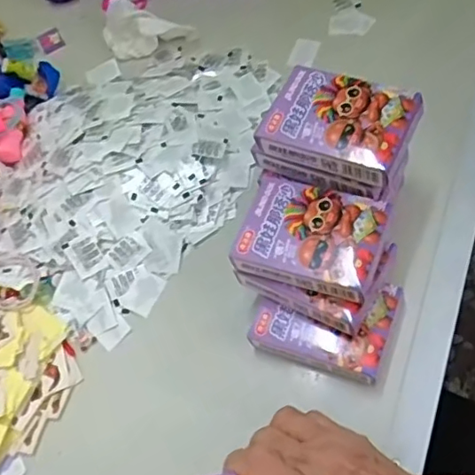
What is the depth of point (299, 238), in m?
0.37
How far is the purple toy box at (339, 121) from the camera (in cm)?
38.4
